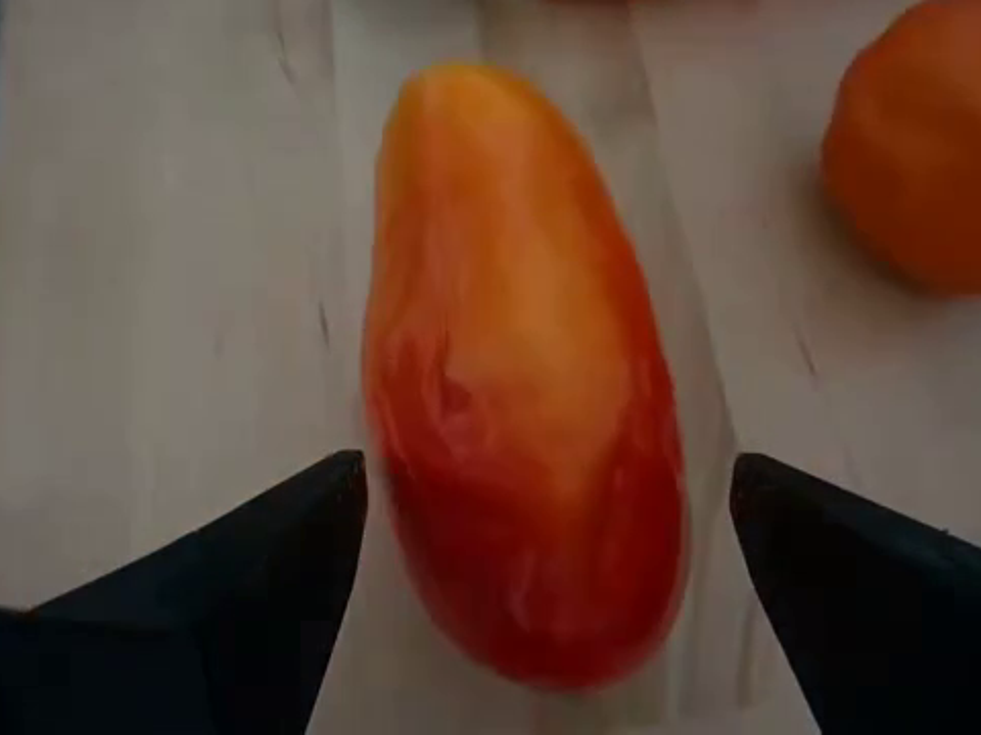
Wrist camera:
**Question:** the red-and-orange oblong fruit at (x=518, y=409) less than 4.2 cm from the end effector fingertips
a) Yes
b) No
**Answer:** a

